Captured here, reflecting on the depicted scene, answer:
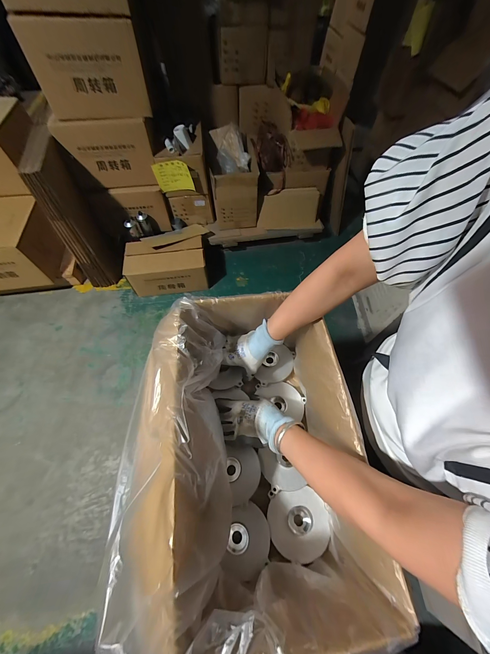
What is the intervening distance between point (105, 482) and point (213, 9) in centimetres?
225.8

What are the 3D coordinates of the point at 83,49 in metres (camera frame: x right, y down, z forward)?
(-0.624, -1.074, 0.929)

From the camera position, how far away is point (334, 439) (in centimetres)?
36.5

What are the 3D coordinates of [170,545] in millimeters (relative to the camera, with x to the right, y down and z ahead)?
(-86, 252, 276)

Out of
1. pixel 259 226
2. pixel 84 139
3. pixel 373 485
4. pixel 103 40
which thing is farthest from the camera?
pixel 259 226

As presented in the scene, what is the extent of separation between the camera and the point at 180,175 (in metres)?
1.295

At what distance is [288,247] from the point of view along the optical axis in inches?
66.93

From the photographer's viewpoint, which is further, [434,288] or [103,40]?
[103,40]

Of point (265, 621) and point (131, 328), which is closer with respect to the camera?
point (265, 621)

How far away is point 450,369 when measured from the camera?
211 mm

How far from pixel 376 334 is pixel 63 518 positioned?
5.129 feet

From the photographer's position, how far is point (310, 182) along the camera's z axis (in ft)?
4.886

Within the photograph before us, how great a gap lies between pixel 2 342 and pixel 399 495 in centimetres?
186.4

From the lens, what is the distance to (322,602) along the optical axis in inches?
11.32

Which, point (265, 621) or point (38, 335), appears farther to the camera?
point (38, 335)

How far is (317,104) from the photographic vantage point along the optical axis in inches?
51.83

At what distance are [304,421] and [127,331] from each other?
1.186 m

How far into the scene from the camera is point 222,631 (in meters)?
0.242

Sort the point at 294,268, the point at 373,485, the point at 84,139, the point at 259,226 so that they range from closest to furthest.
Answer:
the point at 373,485
the point at 84,139
the point at 259,226
the point at 294,268

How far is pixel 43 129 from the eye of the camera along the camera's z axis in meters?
1.049

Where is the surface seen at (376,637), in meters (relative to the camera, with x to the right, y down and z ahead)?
(0.136, 0.321, 0.248)

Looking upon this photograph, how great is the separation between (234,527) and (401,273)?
0.490 meters

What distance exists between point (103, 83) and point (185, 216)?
2.125ft
